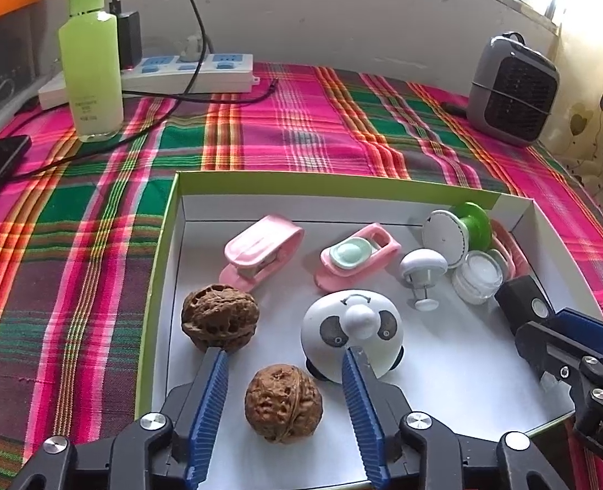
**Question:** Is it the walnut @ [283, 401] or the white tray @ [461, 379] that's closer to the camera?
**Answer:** the walnut

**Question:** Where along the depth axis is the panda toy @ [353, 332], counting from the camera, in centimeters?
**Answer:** 13.1 centimeters

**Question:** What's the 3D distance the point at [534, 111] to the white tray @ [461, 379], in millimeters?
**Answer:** 374 millimeters

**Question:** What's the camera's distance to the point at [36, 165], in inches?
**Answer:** 8.4 inches

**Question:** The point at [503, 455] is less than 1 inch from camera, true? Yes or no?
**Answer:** no

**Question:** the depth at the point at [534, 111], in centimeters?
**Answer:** 33.2 centimeters

